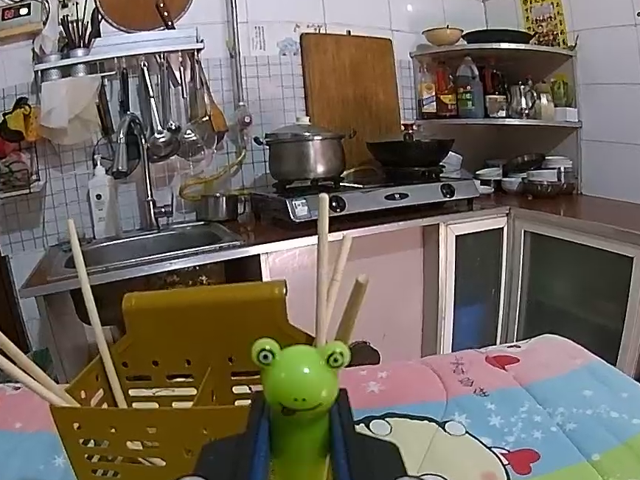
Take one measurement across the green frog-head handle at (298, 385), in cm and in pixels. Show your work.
Actual size ≈ 1.8 cm
Edges: (297, 420), (301, 344)
Size in pixels = √((301 - 297)² + (420 - 344)²) = 76 px
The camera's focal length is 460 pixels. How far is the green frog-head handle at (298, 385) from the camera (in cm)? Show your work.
Depth = focal length × actual size / size in pixels = 460 × 1.8 / 76 = 10.9 cm
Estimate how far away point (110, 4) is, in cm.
128.3
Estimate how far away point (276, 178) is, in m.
1.385
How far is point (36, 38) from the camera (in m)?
1.212
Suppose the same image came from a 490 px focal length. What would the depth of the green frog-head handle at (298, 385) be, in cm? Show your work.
Depth = focal length × actual size / size in pixels = 490 × 1.8 / 76 = 11.6 cm
